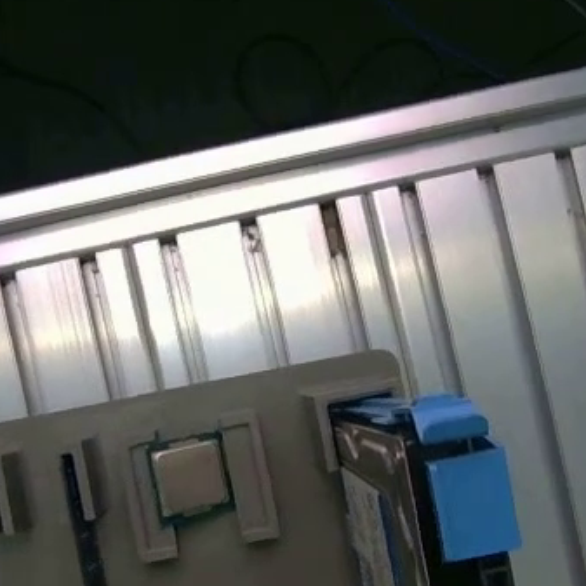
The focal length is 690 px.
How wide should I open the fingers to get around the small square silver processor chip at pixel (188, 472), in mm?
31
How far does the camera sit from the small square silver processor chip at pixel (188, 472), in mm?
316
